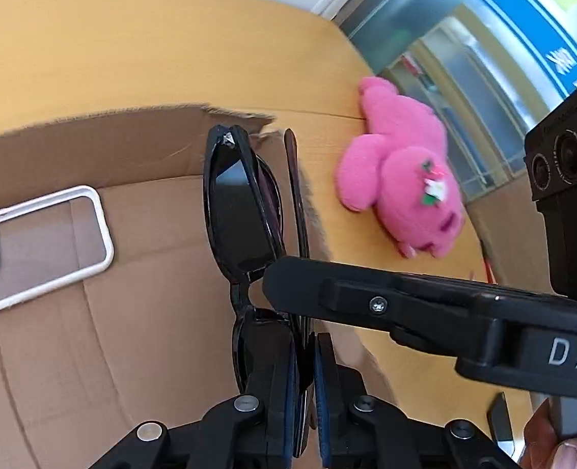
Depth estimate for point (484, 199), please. 23.3 inches
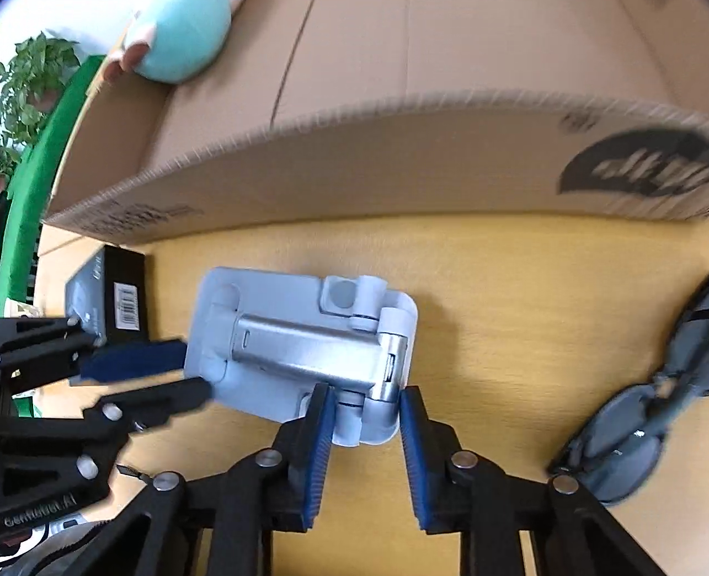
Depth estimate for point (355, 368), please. 4.6 inches
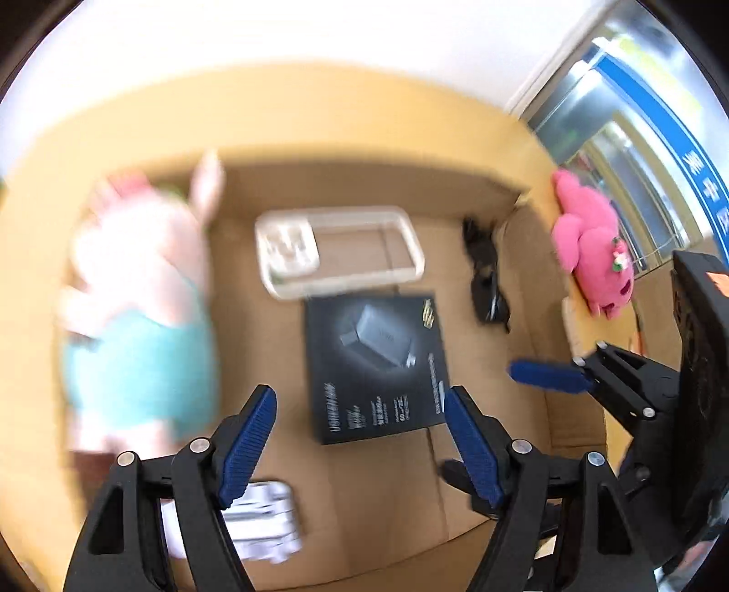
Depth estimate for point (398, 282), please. 10.3 inches
